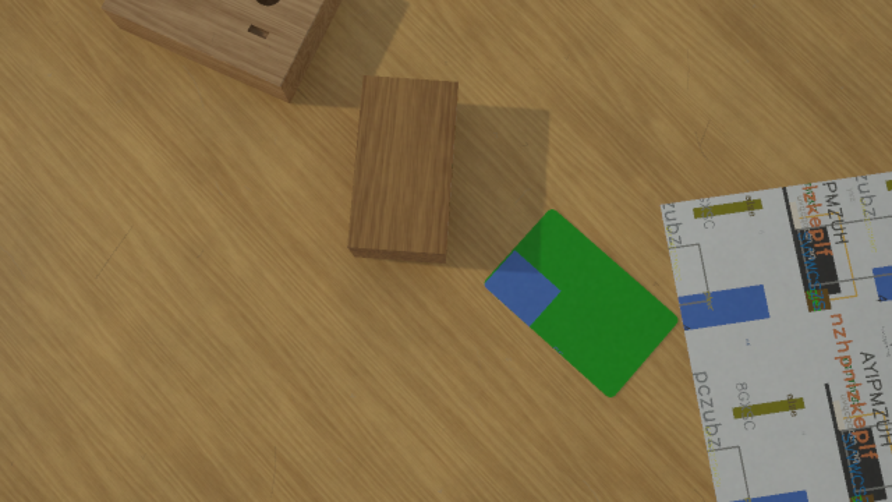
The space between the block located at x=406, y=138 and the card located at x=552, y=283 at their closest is 2.2cm.
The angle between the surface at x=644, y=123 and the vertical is 90°.
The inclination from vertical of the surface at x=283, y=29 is 90°.
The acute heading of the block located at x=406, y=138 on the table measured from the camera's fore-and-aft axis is 2°.
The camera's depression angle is 81°.
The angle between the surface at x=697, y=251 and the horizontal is 0°.
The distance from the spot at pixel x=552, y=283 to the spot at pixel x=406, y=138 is 10.3cm.
